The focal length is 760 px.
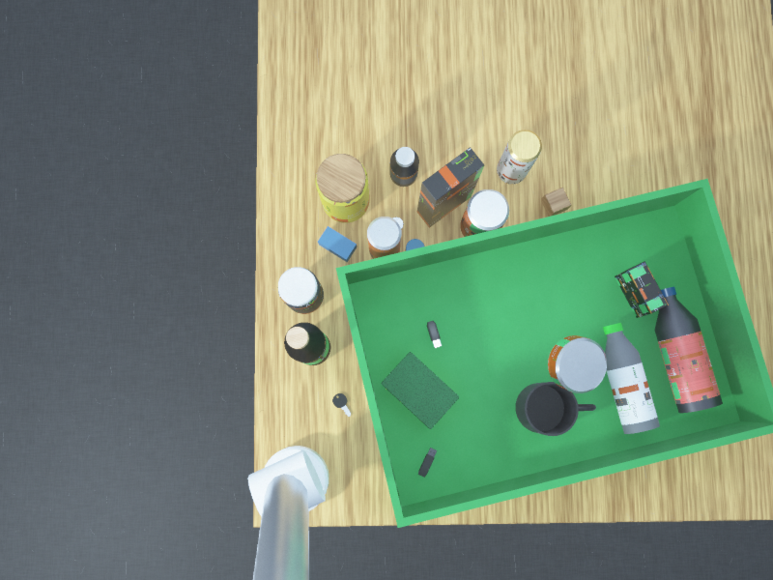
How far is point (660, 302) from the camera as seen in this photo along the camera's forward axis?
121.2 cm

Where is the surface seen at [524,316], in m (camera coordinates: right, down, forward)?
(0.232, 0.045, 1.284)

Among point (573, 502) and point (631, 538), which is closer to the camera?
point (573, 502)

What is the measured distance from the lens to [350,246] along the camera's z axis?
127.5 cm

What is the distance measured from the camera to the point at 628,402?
1.213 m

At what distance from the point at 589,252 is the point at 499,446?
0.362 m

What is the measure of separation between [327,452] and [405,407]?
0.149 meters

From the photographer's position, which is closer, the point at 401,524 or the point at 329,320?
the point at 401,524

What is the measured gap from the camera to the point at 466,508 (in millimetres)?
1127

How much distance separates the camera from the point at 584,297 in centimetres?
128.8

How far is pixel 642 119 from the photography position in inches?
52.52

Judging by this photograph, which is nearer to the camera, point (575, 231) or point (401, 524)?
point (401, 524)

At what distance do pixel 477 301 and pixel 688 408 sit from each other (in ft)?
1.229

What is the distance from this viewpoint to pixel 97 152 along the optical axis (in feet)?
7.226

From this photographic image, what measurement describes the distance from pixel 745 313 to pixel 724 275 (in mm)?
67

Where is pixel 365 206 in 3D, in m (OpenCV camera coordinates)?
(-0.035, -0.139, 1.270)

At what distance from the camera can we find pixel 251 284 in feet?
7.052
